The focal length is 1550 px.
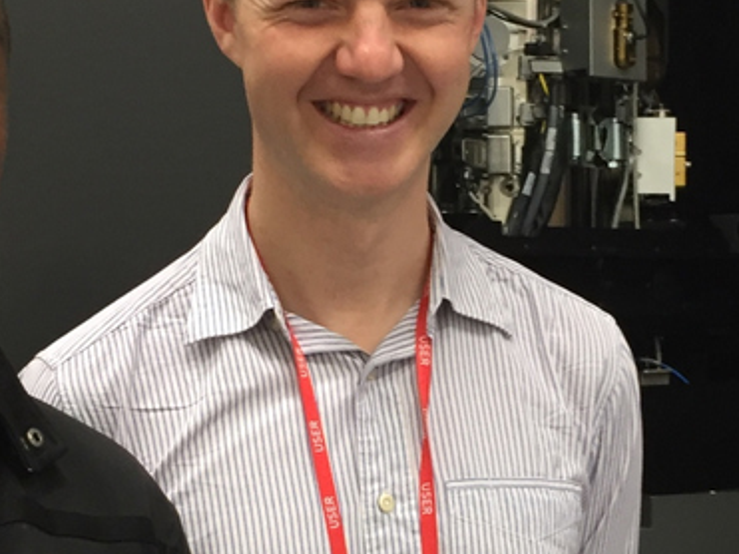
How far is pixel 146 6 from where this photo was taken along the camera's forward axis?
1.69m

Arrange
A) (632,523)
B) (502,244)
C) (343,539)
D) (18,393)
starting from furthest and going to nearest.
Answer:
(502,244), (632,523), (343,539), (18,393)

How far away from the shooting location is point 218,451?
129 centimetres

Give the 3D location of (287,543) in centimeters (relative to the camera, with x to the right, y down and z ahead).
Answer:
(-7, 21, 127)

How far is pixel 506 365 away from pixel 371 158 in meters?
0.24

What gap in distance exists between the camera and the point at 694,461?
270cm

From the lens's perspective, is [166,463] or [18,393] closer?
[18,393]

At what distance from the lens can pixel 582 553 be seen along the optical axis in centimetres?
150

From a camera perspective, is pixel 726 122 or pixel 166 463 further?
pixel 726 122

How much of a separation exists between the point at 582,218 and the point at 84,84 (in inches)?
56.1

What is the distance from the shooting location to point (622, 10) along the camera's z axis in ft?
9.11

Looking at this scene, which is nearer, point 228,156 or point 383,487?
point 383,487

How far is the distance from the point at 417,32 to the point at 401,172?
0.39 feet

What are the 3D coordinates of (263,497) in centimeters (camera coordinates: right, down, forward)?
(-9, 18, 128)

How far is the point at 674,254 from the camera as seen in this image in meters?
2.90

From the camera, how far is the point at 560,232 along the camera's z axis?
2703mm

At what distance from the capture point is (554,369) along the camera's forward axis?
142cm

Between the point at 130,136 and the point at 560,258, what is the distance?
1210 millimetres

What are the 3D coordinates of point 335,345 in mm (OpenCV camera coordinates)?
(-29, 59, 1331)

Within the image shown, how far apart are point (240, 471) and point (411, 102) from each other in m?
0.34

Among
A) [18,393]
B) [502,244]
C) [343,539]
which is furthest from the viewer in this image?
[502,244]

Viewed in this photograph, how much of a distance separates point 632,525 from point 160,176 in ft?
2.06

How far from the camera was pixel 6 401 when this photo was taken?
1.05 meters
